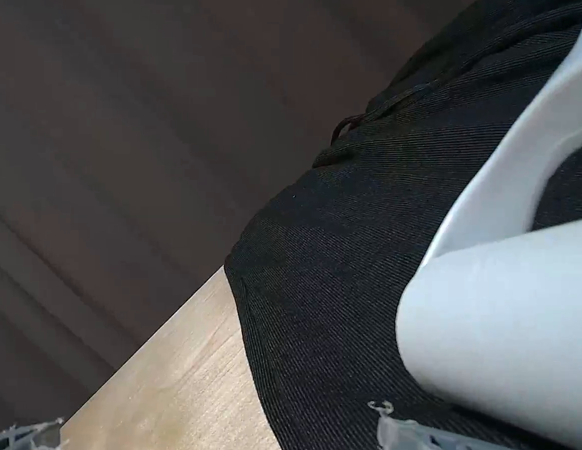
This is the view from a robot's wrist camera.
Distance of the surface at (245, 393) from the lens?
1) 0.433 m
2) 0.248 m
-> 2
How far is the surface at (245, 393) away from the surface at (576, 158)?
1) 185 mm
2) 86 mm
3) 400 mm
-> 1
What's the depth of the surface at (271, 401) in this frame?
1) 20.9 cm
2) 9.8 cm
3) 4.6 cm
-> 1
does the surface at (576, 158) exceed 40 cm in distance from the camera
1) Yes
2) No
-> 2
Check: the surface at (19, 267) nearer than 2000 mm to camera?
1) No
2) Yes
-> 2
